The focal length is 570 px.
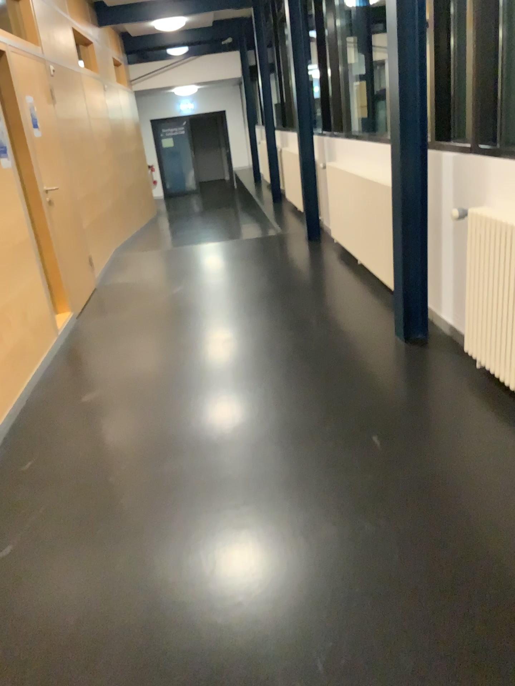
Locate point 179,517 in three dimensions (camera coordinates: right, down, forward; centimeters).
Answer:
(-29, 69, 219)

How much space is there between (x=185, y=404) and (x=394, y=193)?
1635 mm

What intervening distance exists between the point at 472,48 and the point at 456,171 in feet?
1.99

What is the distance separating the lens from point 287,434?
266 cm

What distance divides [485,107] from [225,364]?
77.7 inches

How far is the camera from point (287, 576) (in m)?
1.85

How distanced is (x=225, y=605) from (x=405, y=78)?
267cm

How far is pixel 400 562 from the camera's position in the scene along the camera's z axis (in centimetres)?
184

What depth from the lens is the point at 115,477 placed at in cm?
250

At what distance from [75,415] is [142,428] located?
473mm

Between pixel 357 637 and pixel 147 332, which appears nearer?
pixel 357 637

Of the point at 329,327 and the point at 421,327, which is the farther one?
the point at 329,327

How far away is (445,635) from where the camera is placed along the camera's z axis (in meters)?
1.58

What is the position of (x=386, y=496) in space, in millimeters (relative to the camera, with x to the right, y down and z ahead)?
(484, 598, 2141)

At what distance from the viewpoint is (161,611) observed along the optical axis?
1.77 meters

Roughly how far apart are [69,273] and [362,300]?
7.68ft

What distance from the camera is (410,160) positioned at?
3.09 meters

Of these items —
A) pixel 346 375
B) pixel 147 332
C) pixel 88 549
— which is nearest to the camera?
pixel 88 549

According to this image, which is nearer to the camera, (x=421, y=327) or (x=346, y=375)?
(x=346, y=375)

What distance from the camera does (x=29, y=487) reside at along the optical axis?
2.52 metres

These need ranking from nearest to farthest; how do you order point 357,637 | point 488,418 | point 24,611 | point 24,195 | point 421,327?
point 357,637 → point 24,611 → point 488,418 → point 421,327 → point 24,195

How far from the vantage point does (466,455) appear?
7.69 ft

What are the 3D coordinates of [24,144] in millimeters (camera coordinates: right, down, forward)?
(-1527, -1256, 3779)
